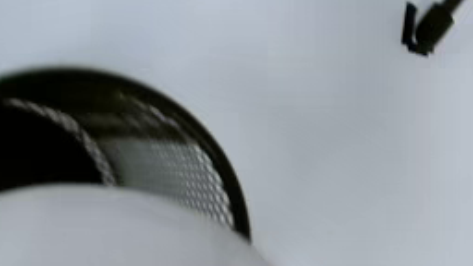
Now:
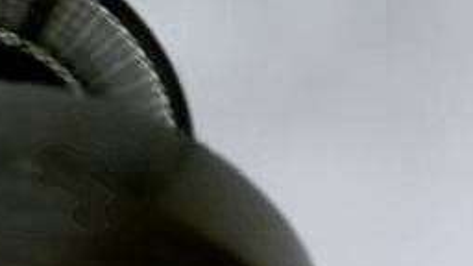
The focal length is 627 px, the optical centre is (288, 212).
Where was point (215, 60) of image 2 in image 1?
hidden
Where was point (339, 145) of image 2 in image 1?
out of view
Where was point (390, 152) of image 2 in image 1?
out of view
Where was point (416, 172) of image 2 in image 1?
out of view
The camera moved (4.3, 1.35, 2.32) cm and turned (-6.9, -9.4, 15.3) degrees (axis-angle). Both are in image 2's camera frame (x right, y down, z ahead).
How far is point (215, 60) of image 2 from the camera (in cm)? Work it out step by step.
Same point in image 1: hidden, so can't triangulate
Depth ≈ 26.0 cm
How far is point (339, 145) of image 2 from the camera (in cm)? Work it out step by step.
Same point in image 1: out of view, so can't triangulate
Depth ≈ 28.8 cm
